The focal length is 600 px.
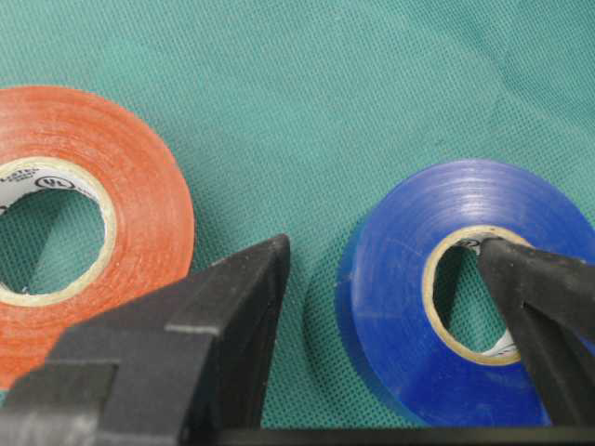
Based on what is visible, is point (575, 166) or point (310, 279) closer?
point (310, 279)

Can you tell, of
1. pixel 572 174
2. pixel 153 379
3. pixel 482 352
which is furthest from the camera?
pixel 572 174

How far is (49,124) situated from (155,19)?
0.177 feet

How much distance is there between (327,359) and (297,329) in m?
0.012

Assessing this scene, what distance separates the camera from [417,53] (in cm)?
19.6

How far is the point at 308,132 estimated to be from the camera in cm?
18.3

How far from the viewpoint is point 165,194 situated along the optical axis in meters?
0.151

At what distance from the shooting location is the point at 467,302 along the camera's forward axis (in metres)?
0.176

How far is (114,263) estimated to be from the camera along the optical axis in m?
0.145

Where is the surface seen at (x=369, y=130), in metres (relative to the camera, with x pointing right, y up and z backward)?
(0.023, 0.031, -0.186)

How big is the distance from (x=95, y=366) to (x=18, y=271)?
95 millimetres

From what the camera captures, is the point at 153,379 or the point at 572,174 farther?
the point at 572,174

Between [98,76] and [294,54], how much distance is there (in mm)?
59

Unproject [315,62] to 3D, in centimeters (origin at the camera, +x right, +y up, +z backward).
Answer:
(0.7, 5.3, -18.9)

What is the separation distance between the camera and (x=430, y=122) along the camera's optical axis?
0.190 metres

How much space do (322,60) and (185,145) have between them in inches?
2.02

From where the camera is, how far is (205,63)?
183 mm

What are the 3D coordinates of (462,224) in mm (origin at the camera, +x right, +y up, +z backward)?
(45, 2, -160)

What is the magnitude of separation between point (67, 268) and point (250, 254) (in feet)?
0.192

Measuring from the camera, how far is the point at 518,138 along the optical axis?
0.194 meters

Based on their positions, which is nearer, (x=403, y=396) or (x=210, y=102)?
(x=403, y=396)

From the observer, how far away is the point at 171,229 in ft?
0.489

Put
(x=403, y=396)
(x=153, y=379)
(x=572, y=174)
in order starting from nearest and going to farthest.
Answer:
(x=153, y=379)
(x=403, y=396)
(x=572, y=174)
